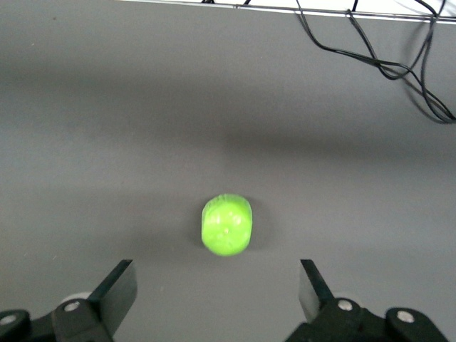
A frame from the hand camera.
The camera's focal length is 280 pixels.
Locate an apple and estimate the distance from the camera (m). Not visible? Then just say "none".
(226, 225), 0.323 m
